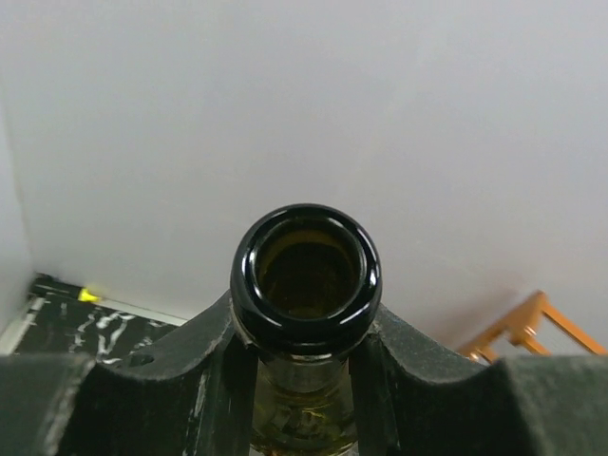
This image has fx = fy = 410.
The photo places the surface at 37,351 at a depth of 57.6 cm.
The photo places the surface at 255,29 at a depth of 37.8 cm.
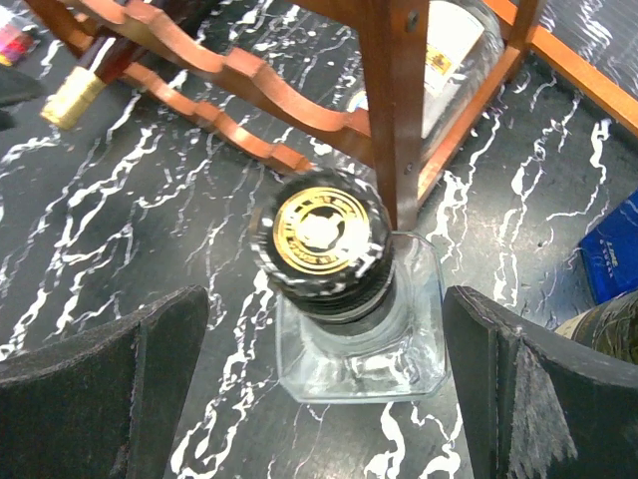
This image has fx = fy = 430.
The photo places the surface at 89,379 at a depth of 8.4 cm.
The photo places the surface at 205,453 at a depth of 34.3 cm.
